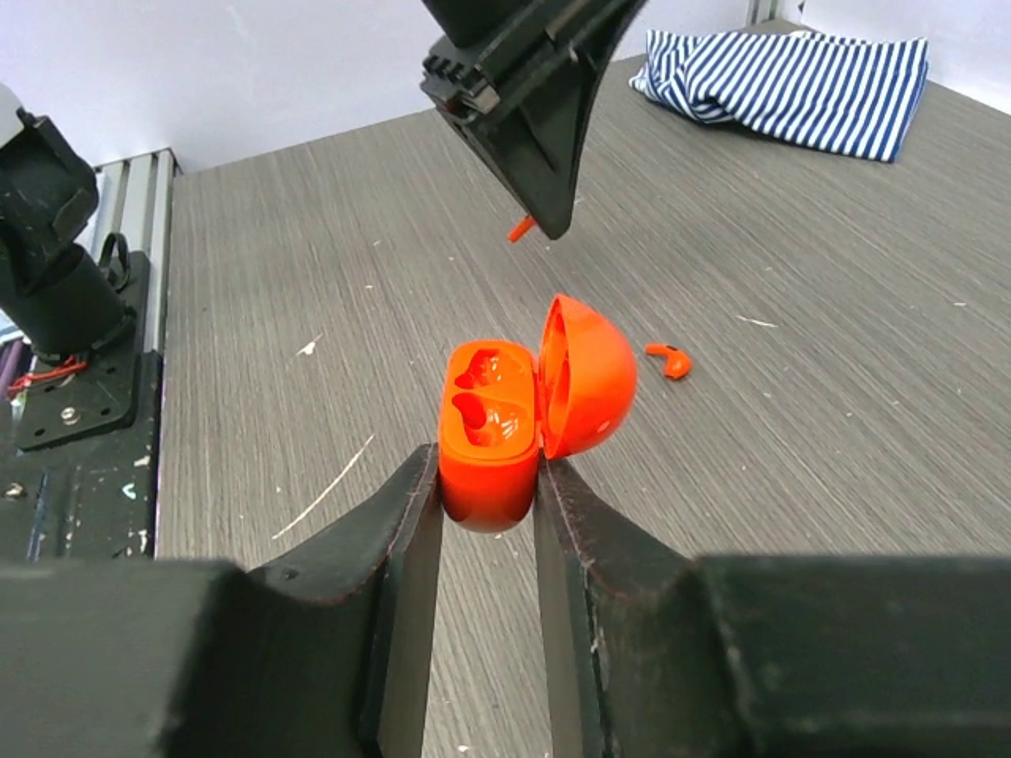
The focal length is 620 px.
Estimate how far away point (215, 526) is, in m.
0.332
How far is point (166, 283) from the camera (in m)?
0.494
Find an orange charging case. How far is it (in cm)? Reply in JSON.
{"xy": [514, 403], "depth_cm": 12.9}
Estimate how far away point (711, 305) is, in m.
0.403
